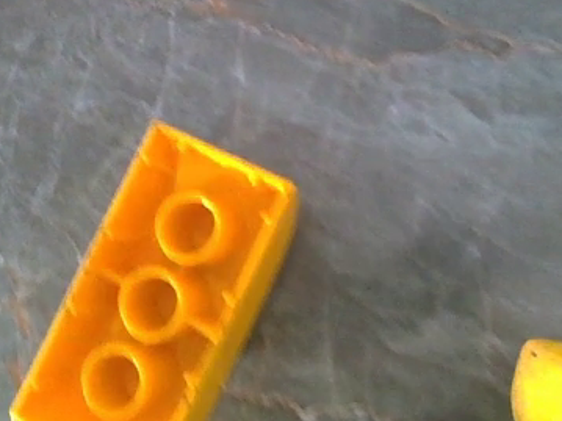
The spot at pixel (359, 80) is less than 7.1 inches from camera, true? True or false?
True
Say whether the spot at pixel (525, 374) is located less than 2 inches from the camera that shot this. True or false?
False
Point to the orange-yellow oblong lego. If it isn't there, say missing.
(158, 310)
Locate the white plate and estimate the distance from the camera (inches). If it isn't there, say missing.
missing
